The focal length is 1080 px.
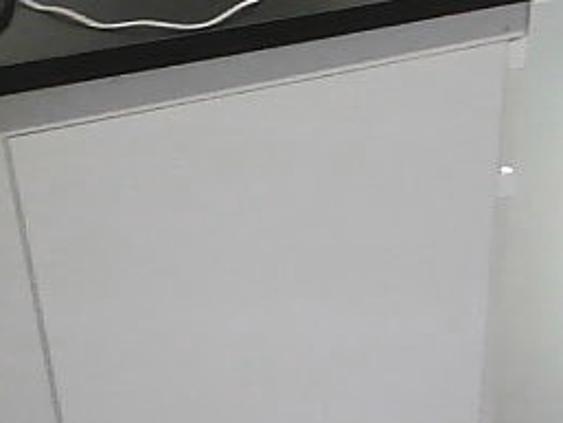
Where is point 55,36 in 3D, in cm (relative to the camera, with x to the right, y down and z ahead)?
(-18.9, -14.8, 96.7)

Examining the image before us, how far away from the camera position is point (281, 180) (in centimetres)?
106.2

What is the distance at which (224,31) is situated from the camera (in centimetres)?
97.1

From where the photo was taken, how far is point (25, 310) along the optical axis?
1019mm

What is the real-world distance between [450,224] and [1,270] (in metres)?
0.47

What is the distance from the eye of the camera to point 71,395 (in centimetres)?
107.9

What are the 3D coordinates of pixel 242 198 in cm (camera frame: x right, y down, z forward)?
(-3.7, -1.3, 105.4)

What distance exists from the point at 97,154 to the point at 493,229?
458 mm

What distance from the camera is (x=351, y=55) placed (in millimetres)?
1027

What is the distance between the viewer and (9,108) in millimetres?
935

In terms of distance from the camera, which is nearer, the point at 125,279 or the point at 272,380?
the point at 125,279

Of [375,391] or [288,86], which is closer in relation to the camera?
[288,86]

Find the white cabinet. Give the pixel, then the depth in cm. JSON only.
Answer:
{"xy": [250, 318], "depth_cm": 112.3}

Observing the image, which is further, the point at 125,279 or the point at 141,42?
the point at 125,279

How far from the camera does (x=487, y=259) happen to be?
4.002ft

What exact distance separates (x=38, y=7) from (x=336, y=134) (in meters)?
0.29

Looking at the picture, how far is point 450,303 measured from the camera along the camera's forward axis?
4.027 feet
